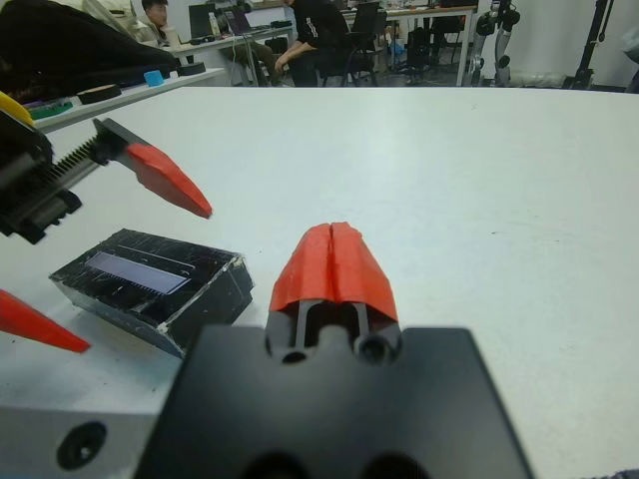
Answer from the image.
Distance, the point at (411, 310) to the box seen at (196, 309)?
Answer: 0.111 meters
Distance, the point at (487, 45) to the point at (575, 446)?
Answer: 3.358 meters
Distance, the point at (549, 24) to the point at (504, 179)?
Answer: 3.147 meters
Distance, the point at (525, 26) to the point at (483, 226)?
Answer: 3.266 meters
